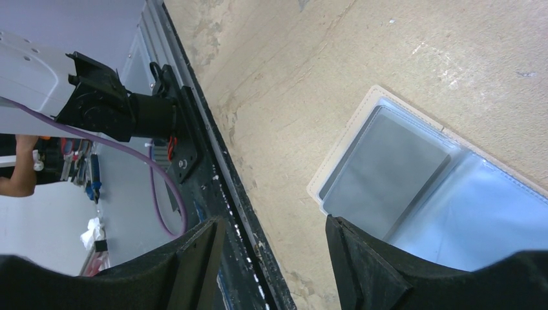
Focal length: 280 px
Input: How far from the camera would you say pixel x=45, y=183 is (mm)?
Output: 1494 millimetres
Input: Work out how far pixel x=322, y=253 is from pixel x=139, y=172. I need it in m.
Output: 0.434 metres
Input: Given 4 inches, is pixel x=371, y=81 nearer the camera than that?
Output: no
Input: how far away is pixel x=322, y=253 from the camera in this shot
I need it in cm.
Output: 23.8 centimetres
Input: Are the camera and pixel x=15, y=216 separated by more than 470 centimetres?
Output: no
